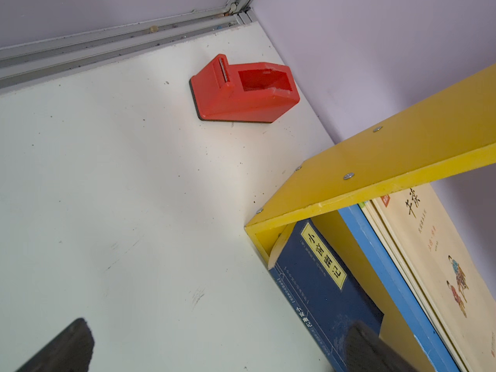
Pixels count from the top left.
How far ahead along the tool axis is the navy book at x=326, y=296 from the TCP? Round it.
8 in
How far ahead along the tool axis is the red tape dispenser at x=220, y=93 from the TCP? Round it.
11 in
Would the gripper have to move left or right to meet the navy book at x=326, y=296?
right
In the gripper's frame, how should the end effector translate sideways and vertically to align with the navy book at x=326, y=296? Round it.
right by 6 in and down by 8 in
